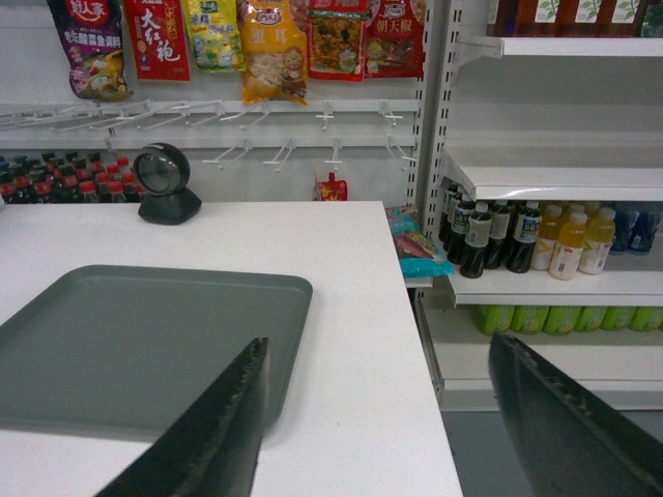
For the fingers to line up with the tray, the hand should shift 259mm to the left.
From where the picture was taken, the tray is about 460mm away.
